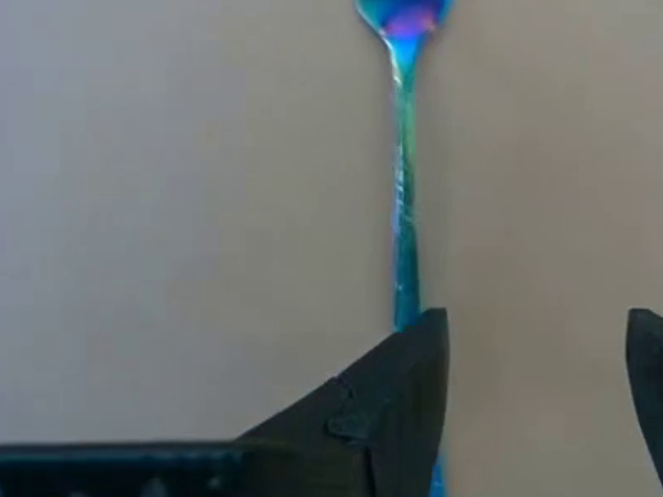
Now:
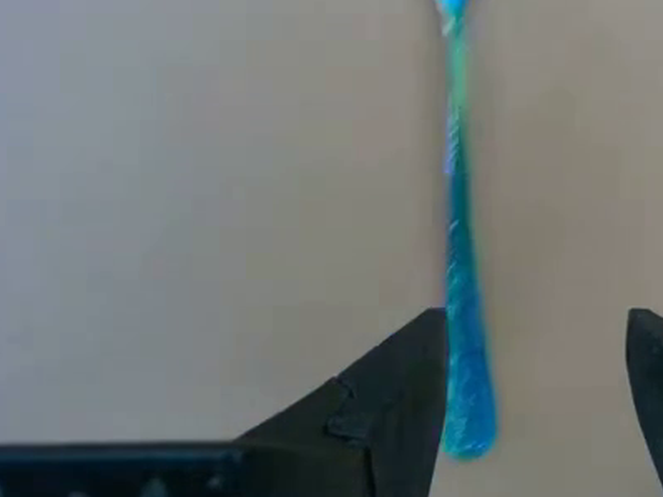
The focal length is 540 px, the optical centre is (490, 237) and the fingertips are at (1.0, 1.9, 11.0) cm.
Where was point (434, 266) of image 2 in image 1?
[383, 296]
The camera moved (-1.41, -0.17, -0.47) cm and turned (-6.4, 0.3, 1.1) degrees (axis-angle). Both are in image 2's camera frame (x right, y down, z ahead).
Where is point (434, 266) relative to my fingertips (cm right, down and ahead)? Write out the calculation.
Match in image 1: (383, 296)
Lens distortion: small
With the camera's turn undone = (383, 296) rotated by (6.4, -0.3, -1.1) degrees = (381, 238)
Disparity in x = 381 - 434 = -53 px
Pixels from centre = 381 - 490 = -109 px
Depth = (focal length * move right - pixels from centre * move ahead) / disparity = (540 * (-1.41) - (-109) * (-0.47)) / (-53) = (-761.4 - 51.23) / (-53) = -812.63 / (-53) = 15.3 cm
Right of the camera = (x - centre x) * depth / focal length = (434 - 490) * 15.3 / 540 = -1.6 cm
Down from the camera = (y - centre y) * depth / focal length = (266 - 237) * 15.3 / 540 = 0.8 cm
Offset = (right, down, depth) - fingertips = (-1.6, 0.8, 15.3) - (1.0, 1.9, 11.0) = (-2.6, -1.1, 4.3) cm
Would the fingertips close on that exact spot? no
